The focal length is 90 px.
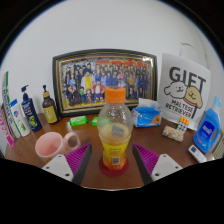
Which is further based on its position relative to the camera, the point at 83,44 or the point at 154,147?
the point at 83,44

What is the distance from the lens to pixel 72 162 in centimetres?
8.4

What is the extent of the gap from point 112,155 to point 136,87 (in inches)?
16.65

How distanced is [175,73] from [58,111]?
0.643m

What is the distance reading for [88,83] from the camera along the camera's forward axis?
42.9 centimetres

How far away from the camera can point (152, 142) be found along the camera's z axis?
0.961 feet

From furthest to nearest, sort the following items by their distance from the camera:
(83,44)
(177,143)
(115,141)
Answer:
(83,44) → (177,143) → (115,141)

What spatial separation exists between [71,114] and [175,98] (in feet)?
1.825

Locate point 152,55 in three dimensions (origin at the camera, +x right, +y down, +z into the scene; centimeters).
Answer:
(24.4, -34.3, 41.0)

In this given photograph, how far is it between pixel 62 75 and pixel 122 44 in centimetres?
40.2

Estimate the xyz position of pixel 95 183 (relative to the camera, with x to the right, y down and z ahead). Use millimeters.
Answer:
(-45, 191, 167)

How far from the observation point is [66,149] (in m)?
0.194

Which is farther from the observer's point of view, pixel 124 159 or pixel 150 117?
pixel 150 117

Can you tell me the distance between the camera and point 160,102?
1.377 feet

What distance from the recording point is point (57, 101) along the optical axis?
15.91 inches

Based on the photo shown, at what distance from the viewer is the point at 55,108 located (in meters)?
0.377

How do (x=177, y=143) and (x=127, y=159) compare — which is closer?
(x=127, y=159)

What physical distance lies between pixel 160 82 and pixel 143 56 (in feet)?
0.623

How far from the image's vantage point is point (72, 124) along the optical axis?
380 mm

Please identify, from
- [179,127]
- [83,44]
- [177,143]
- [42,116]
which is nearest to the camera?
[177,143]

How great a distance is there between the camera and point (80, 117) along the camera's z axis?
0.408 meters

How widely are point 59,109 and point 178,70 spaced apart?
2.131ft

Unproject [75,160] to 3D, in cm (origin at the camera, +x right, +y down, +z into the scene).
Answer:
(-4.7, 6.2, 9.0)
